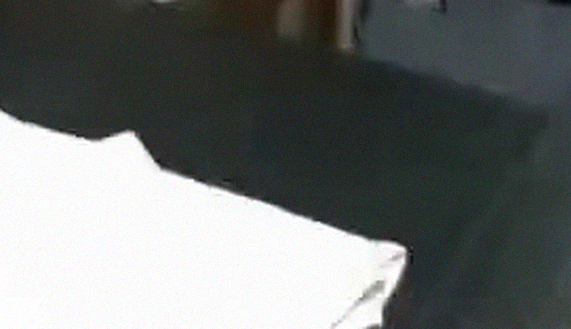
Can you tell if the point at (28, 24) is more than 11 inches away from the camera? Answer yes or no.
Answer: yes
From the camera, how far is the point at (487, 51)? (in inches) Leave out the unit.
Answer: 146.4
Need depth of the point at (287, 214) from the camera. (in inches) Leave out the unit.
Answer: 12.3
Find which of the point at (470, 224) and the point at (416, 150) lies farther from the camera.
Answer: point at (416, 150)
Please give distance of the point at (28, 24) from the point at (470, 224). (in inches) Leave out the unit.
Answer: 16.4
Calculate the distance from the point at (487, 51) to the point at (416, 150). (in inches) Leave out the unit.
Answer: 138.1
